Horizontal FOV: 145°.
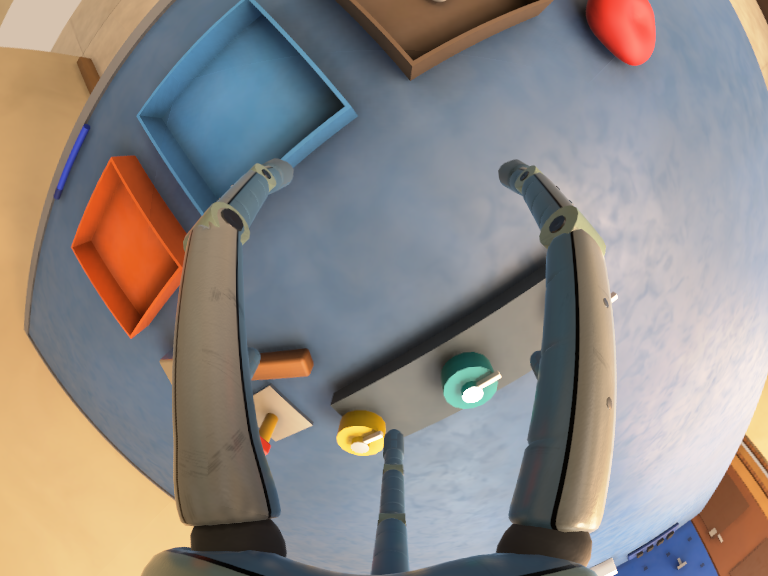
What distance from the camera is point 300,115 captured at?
0.675ft

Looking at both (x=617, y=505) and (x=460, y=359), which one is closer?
(x=460, y=359)

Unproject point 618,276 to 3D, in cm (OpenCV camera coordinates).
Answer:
(23.9, -1.2, 24.5)

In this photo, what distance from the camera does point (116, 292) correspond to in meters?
0.261

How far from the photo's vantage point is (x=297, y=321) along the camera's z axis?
0.275m

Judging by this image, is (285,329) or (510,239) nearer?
(510,239)

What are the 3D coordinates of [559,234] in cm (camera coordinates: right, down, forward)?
(4.3, -1.3, 6.5)

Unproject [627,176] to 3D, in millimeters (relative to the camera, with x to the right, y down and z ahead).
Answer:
(230, -105, 208)

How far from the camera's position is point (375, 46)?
0.608 feet

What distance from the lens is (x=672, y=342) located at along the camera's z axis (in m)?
0.272

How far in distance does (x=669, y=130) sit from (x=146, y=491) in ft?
3.703

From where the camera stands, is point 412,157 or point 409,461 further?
point 409,461

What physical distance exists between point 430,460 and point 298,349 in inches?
8.86

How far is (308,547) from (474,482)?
1.500 feet

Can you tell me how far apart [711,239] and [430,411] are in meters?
0.416

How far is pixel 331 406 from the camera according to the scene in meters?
0.283

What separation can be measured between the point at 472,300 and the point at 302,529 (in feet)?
1.853

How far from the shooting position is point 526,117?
0.200 m

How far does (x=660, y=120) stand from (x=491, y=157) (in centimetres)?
20.8

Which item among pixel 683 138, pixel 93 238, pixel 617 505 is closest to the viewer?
pixel 683 138

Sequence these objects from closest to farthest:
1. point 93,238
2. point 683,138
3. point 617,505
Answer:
point 683,138
point 93,238
point 617,505

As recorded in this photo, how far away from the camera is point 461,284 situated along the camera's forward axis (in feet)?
0.838

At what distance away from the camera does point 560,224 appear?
66mm
